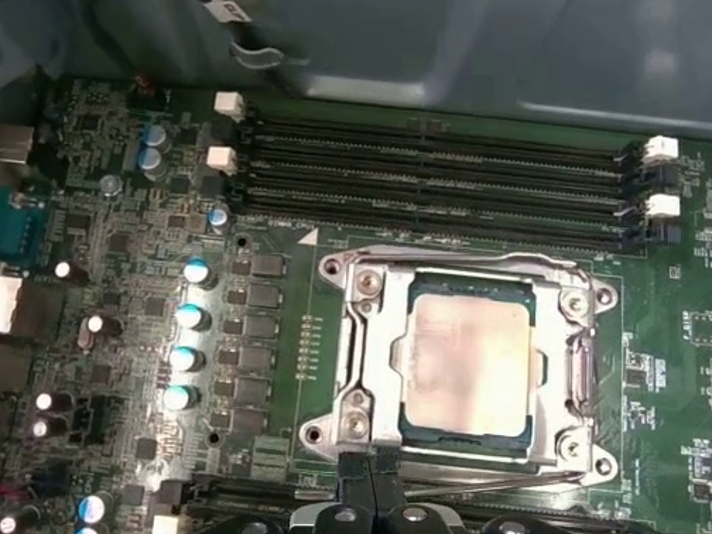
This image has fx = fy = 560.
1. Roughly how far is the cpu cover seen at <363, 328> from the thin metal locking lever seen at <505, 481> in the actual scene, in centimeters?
About 6.6 centimeters.
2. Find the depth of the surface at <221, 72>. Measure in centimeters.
About 19.7 centimeters.
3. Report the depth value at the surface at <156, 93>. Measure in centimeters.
About 20.3 centimeters.
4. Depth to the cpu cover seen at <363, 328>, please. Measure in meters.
About 0.185 meters.
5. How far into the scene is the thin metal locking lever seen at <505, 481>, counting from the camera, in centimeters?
About 18.0 centimeters.
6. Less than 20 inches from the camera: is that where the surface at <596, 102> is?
Yes.
